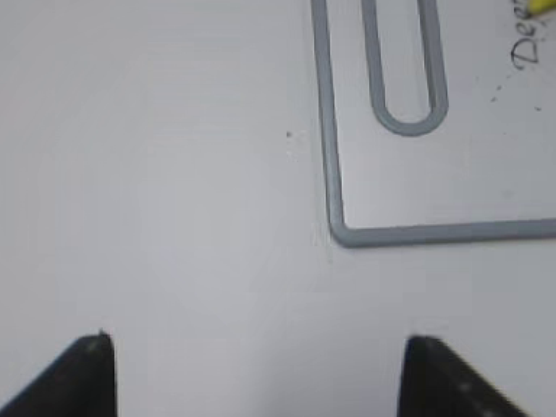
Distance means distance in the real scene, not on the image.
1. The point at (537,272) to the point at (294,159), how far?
about 13.6 cm
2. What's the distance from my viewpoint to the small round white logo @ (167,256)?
I don't see any small round white logo in this image.
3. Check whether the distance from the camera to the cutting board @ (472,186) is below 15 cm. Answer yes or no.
no
